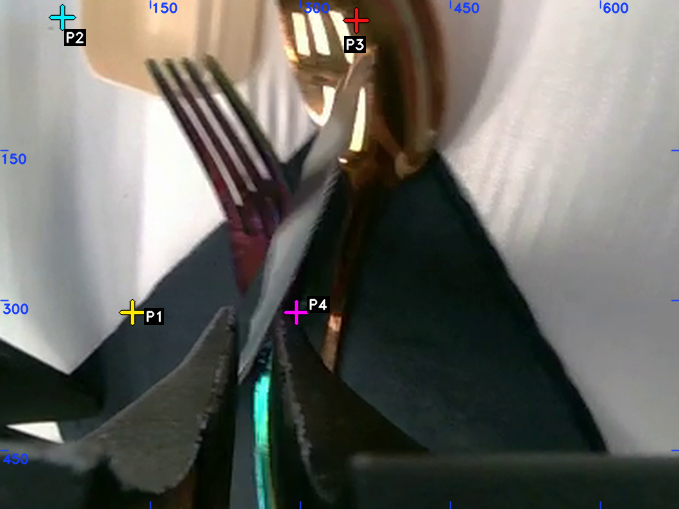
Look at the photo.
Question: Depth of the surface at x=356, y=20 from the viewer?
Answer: 12.3 cm

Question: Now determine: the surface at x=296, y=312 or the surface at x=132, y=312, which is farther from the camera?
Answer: the surface at x=132, y=312

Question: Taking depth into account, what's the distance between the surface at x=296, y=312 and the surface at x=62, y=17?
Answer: 12.9 cm

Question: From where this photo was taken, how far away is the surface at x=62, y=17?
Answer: 21.8 cm

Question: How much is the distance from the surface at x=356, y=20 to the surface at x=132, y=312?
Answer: 13.3 cm

